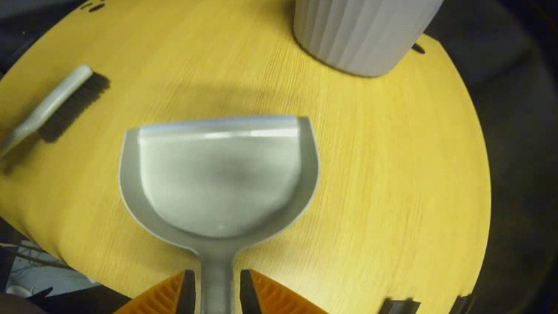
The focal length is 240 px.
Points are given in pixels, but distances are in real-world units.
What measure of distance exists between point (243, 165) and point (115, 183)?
5.94 inches

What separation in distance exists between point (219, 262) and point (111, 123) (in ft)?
0.797

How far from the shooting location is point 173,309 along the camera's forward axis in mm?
84

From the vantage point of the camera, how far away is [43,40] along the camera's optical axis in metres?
0.324

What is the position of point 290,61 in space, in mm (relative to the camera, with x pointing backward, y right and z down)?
(-340, 26, -164)

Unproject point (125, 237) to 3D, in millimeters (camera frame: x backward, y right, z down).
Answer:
(-199, -158, 97)

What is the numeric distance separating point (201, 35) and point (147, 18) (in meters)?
0.164

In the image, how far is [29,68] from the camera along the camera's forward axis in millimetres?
276

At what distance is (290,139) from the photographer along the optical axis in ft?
0.853

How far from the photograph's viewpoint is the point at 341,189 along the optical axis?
26.7 cm

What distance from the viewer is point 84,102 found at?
0.806ft

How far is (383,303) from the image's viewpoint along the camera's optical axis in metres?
0.221

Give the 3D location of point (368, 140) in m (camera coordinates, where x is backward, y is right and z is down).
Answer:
(-0.300, 0.121, -0.025)

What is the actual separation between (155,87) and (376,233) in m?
0.358

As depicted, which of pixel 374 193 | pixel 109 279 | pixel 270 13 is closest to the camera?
pixel 109 279

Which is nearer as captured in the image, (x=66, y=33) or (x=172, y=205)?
(x=172, y=205)

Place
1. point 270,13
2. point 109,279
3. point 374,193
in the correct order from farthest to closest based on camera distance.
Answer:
point 270,13 → point 374,193 → point 109,279

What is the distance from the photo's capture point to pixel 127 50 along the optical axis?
315mm

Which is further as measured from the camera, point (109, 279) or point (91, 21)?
point (91, 21)

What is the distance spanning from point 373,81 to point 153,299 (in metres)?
0.407

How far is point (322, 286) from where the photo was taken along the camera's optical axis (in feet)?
0.720

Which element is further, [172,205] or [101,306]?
[101,306]

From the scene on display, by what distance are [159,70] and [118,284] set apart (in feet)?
1.095
